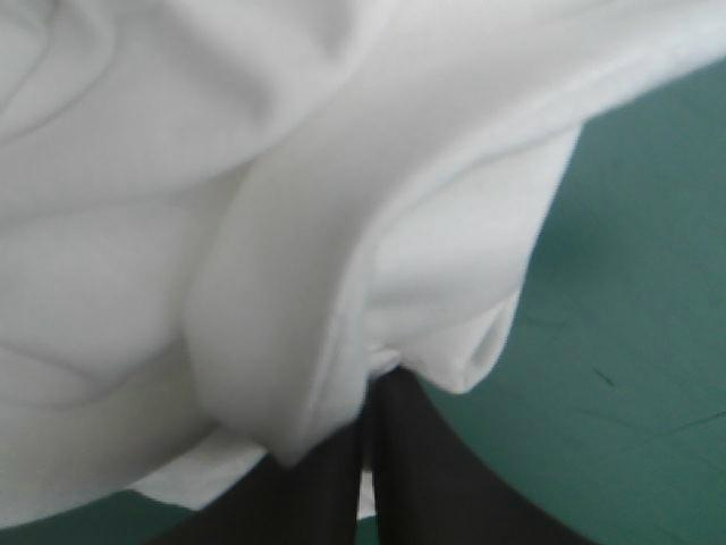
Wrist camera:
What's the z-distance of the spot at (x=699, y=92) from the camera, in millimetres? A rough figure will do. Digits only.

86

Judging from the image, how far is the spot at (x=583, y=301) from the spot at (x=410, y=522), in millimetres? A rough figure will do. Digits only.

54

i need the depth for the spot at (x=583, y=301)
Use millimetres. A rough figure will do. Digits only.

100

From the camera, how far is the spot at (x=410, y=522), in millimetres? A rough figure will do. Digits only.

64

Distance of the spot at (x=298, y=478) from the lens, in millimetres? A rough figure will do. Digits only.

73

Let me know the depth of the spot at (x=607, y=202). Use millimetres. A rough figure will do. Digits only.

93

